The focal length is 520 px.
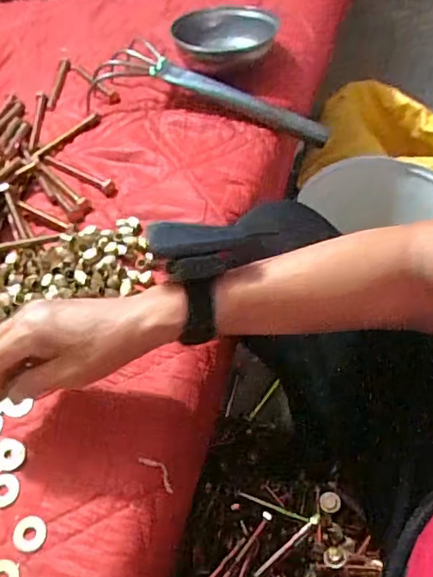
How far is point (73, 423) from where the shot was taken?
16.42 inches

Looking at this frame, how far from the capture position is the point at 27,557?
35.3 cm

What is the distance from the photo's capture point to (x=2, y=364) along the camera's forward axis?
0.35 metres

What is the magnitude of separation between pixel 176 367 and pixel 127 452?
8.8 cm

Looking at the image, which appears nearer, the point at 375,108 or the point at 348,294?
the point at 348,294

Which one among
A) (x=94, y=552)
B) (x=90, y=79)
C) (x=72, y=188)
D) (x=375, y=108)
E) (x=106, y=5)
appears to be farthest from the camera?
(x=375, y=108)

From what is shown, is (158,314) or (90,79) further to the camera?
(90,79)

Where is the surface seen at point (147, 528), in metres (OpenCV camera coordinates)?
(-0.054, 0.185, 0.379)

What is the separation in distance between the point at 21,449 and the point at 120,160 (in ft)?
1.19

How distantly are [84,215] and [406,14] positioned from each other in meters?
1.69

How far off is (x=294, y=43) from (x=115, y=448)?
66.0 cm

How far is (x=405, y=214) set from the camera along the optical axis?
3.485ft

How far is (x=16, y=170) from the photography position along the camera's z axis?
589mm

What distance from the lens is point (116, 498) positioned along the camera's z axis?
0.38 m

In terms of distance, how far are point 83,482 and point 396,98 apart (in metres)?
1.11

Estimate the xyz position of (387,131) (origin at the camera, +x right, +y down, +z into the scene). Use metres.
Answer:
(0.363, -0.329, 1.222)

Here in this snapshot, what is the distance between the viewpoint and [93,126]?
26.31 inches

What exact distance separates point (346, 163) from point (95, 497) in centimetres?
71.0

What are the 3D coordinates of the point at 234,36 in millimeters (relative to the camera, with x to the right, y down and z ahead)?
(19, -344, 780)

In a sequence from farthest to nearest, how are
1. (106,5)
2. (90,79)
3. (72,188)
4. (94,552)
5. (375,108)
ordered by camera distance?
(375,108), (106,5), (90,79), (72,188), (94,552)

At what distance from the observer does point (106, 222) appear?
0.56 meters

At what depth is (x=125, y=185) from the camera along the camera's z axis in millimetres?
607

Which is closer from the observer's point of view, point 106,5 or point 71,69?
point 71,69
